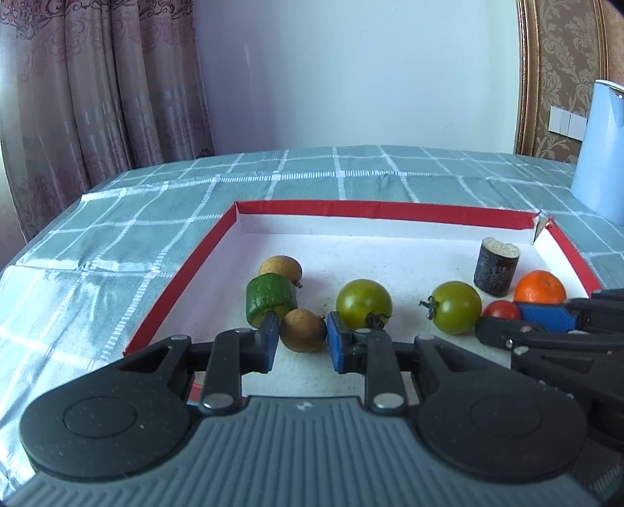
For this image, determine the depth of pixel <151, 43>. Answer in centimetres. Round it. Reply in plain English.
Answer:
Along the camera's viewing axis, pixel <151, 43> is 77 cm out.
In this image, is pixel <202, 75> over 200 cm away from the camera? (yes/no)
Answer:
no
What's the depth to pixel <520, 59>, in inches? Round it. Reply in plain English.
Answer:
The camera is separated from pixel <520, 59> by 23 in.
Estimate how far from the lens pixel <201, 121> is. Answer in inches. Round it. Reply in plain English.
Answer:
Along the camera's viewing axis, pixel <201, 121> is 45 in out.
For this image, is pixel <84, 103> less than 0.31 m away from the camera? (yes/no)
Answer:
no
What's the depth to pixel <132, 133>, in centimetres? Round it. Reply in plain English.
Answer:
Pixel <132, 133> appears at a camera distance of 79 cm.
